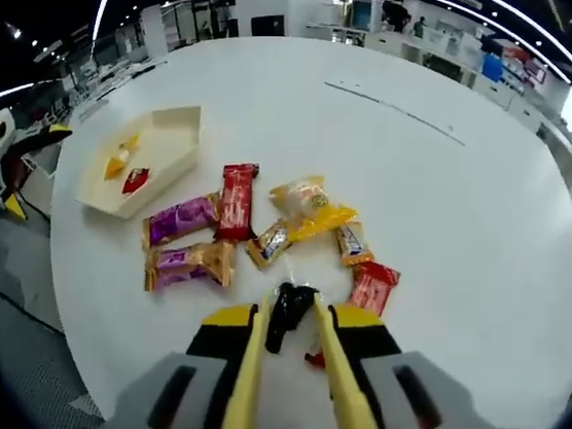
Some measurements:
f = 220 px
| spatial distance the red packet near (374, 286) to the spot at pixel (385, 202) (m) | 0.09 |
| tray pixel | (166, 136) |
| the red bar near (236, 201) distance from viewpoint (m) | 0.19 |
